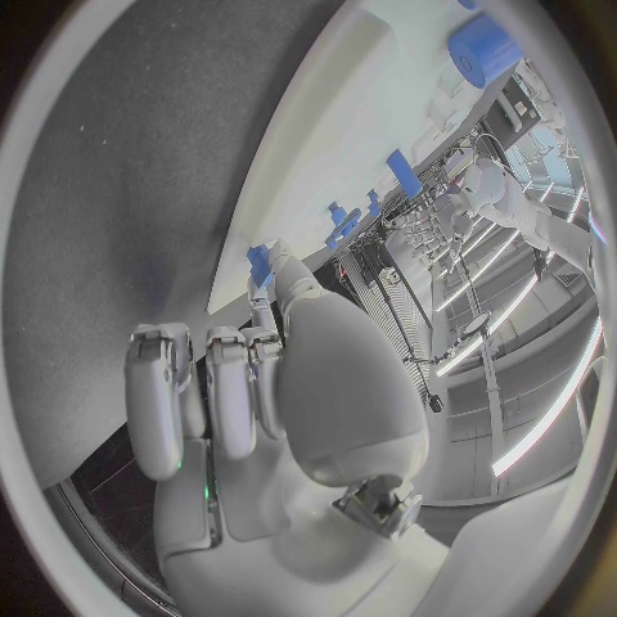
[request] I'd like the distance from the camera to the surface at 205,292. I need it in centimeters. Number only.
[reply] 15.1
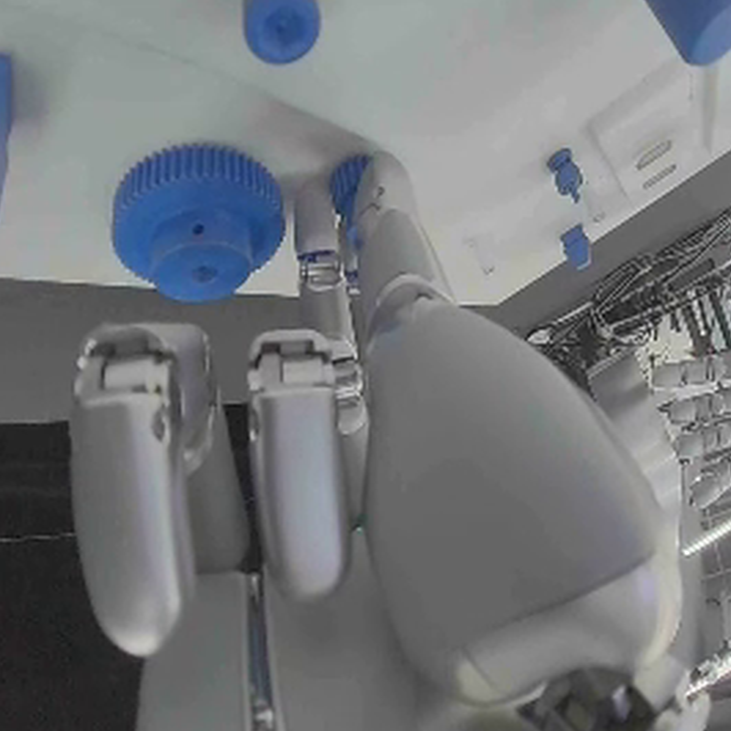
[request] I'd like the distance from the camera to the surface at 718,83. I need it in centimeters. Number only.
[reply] 9.6
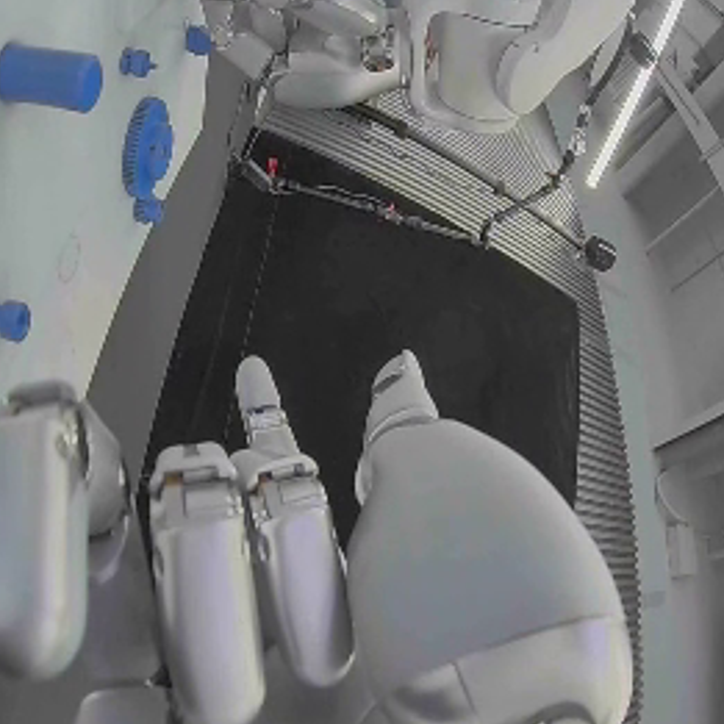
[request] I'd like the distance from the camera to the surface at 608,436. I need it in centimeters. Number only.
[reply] 142.0
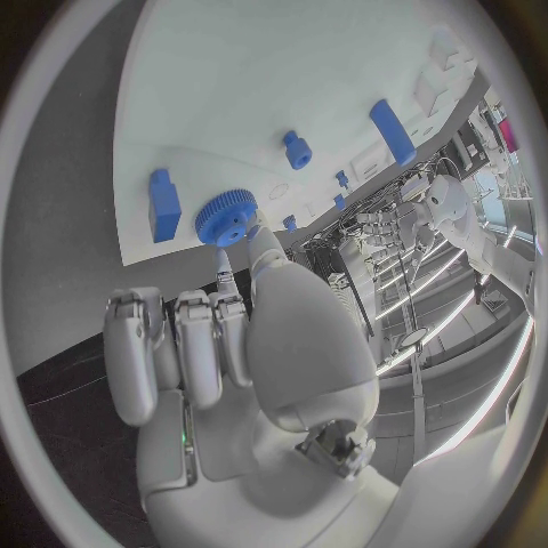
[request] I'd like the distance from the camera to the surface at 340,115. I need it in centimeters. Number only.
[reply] 7.0
